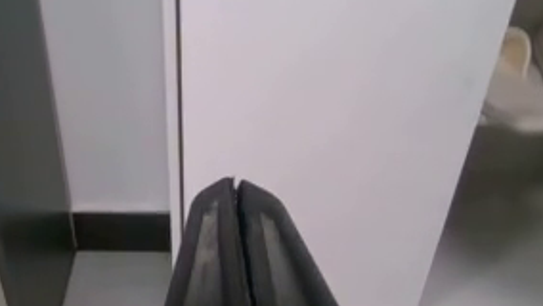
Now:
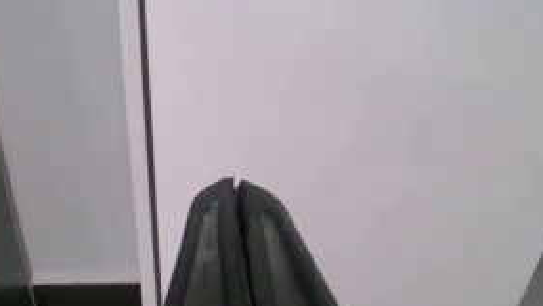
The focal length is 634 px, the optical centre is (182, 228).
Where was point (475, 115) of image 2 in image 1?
[411, 29]
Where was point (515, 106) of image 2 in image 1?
[439, 22]
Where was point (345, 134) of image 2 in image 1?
[320, 42]
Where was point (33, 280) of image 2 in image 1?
[73, 208]
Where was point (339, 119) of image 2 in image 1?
[315, 30]
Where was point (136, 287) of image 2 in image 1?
[166, 217]
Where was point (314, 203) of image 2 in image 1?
[299, 97]
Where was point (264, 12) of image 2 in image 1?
out of view
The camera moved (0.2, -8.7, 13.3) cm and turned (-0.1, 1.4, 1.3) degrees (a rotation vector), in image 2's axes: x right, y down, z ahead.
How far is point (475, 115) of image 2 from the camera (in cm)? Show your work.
Same point in image 1: (411, 29)
Lens distortion: small
Without the rotation = (411, 29) rotated by (0.1, -1.4, -1.3) degrees = (389, 25)
Disparity in y = 25 − 115 = -90 px
Pixels from centre = 25 − 228 = -203 px
Depth = (focal length × move down − pixels from centre × move ahead) / disparity = (634 × (-8.7) − (-203) × 13.3) / (-90) = (-5515.8 − (-2699.9)) / (-90) = -2815.9 / (-90) = 31.3 cm
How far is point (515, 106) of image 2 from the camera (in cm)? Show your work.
Same point in image 1: (439, 22)
Lens distortion: small
Without the rotation = (439, 22) rotated by (0.1, -1.4, -1.3) degrees = (417, 17)
Disparity in x = 417 − 515 = -98 px
Pixels from centre = 417 − 182 = 235 px
Depth = (focal length × move right − pixels from centre × move ahead) / disparity = (634 × 0.2 − 235 × 13.3) / (-98) = (126.8 − 3125.5) / (-98) = -2998.7 / (-98) = 30.6 cm
